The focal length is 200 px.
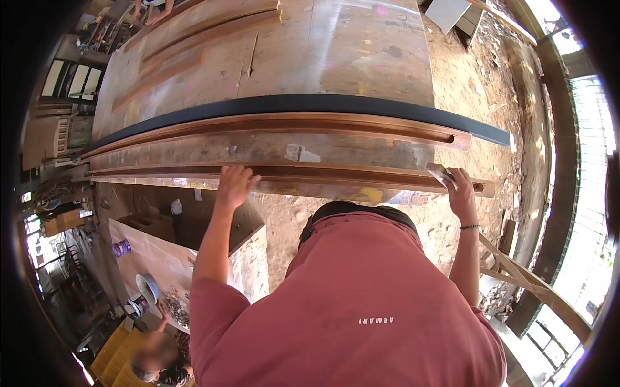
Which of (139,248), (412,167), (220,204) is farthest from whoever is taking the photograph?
(139,248)

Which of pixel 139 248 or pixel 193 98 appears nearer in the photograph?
pixel 193 98

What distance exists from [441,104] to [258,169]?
1.402 metres

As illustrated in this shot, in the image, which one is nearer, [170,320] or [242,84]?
[242,84]

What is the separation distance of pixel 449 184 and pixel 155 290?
1635 mm

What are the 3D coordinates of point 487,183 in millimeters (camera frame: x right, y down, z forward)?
(604, -57, 515)

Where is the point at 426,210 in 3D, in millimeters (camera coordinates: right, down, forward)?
(802, 80, 1321)

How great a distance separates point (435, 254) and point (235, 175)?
5.306 feet

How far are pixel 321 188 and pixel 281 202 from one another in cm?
93.4

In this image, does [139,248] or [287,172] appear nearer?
[287,172]

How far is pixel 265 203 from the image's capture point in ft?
4.986

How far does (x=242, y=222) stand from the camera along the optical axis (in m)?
1.536

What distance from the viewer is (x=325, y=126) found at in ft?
1.912

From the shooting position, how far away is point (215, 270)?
397 millimetres

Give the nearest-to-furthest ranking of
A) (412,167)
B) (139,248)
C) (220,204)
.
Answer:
1. (220,204)
2. (412,167)
3. (139,248)

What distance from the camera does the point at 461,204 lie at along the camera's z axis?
40.7 centimetres

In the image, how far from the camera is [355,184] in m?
0.601

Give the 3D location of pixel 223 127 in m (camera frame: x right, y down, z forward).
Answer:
(-0.336, -0.259, 0.619)

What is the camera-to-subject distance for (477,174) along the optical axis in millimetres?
1172

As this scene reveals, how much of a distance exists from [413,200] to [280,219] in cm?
112.0

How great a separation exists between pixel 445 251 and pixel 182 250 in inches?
74.96

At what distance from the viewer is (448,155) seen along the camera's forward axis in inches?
48.51

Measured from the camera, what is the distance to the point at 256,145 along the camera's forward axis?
62.6 cm
